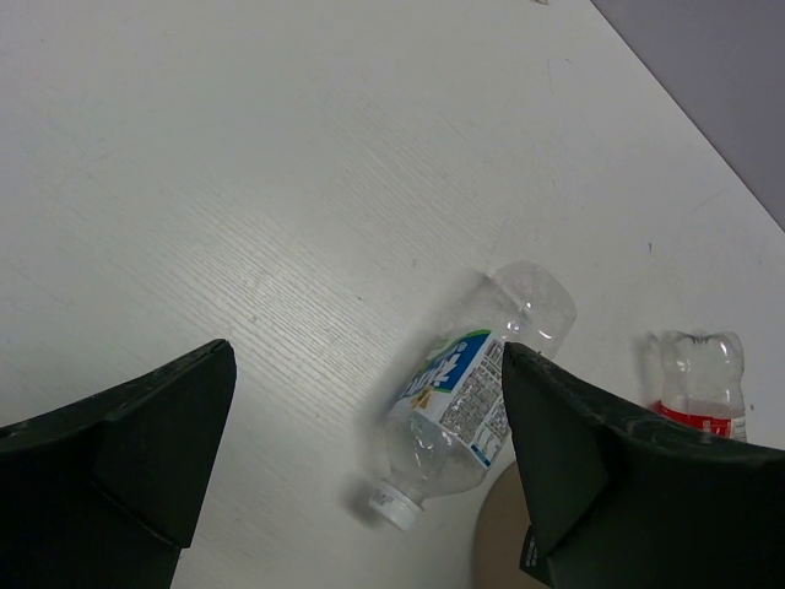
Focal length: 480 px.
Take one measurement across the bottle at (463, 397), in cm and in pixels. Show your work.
Real size ≈ 19.4 cm
Edges: (392, 522), (538, 266)
Apparent size = sqrt((538 - 392)^2 + (522 - 266)^2) = 295 px
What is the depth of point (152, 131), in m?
0.30
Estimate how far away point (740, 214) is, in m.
0.53
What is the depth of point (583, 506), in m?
0.09
